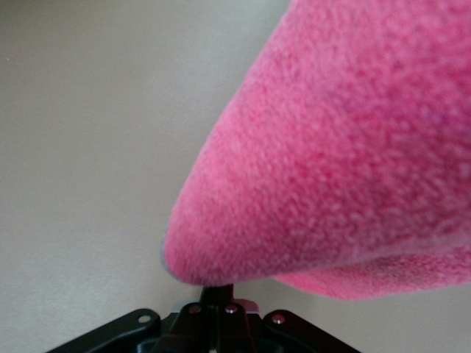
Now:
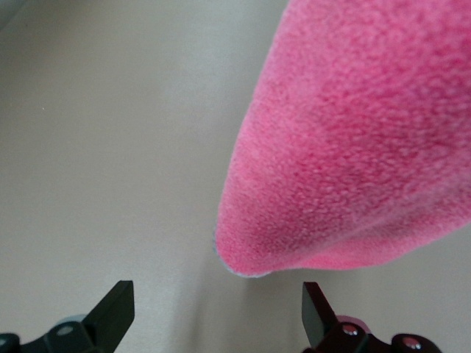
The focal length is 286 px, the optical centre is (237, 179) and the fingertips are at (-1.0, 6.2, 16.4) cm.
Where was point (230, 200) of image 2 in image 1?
[191, 203]
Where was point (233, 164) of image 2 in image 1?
[203, 158]
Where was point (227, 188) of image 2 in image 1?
[189, 188]
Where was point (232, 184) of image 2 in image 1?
[197, 183]
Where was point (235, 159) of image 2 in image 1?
[207, 152]
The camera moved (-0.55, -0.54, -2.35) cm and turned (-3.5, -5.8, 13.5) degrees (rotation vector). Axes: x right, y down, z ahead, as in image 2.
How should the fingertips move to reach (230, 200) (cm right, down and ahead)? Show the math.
In image 1: (191, 203)
Lens distortion: small
With the camera's turn undone = (191, 203) rotated by (3.5, 5.8, -13.5) degrees = (225, 192)
Shift in y = 192 - 200 = -8 px, too small to triangulate
Depth ≈ 15.9 cm
Right of the camera = (x - centre x) × depth / focal length = (230 - 237) × 15.9 / 286 = -0.4 cm
Down from the camera = (y - centre y) × depth / focal length = (200 - 179) × 15.9 / 286 = 1.2 cm
Offset = (right, down, depth) - fingertips = (-0.4, 1.2, 15.9) - (-1.0, 6.2, 16.4) = (0.6, -5.0, -0.5) cm
Would the fingertips close on that exact spot? no
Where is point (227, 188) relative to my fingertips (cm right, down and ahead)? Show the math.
In image 1: (189, 188)
Lens distortion: small, but the point shifts too little to triangulate reliably
Depth ≈ 16.0 cm
Right of the camera = (x - centre x) × depth / focal length = (227 - 237) × 16.0 / 286 = -0.6 cm
Down from the camera = (y - centre y) × depth / focal length = (188 - 179) × 16.0 / 286 = 0.5 cm
Offset = (right, down, depth) - fingertips = (-0.6, 0.5, 16.0) - (-1.0, 6.2, 16.4) = (0.4, -5.7, -0.4) cm
Would the fingertips close on that exact spot? no
